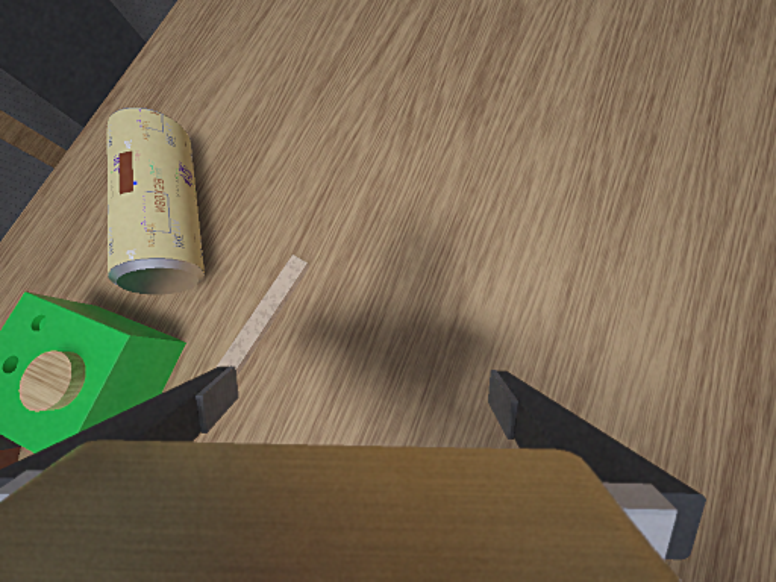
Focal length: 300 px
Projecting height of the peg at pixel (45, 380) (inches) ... 0.3
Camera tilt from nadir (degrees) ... 17
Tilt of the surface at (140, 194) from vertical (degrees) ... 66
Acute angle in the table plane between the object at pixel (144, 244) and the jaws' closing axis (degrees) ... 73
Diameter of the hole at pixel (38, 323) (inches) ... 0.4
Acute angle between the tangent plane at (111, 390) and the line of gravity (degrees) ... 1
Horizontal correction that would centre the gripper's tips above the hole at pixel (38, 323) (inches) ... 8.8
